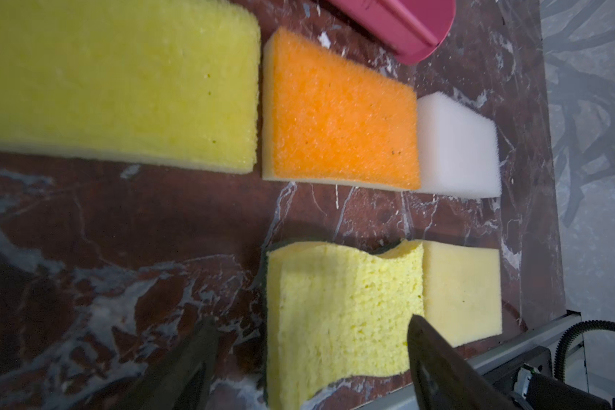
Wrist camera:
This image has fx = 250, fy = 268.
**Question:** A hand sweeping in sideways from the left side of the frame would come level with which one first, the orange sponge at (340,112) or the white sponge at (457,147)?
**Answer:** the orange sponge

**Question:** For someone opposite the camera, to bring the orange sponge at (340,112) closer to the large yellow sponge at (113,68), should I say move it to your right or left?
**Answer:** right

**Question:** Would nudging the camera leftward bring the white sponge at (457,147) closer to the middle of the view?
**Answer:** no

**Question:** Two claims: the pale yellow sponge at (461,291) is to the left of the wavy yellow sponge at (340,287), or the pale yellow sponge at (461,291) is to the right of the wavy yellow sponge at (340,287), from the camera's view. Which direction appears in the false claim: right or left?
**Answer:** left

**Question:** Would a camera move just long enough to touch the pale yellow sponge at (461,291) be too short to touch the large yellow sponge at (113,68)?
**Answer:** no

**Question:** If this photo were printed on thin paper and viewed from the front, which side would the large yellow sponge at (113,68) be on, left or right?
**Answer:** left

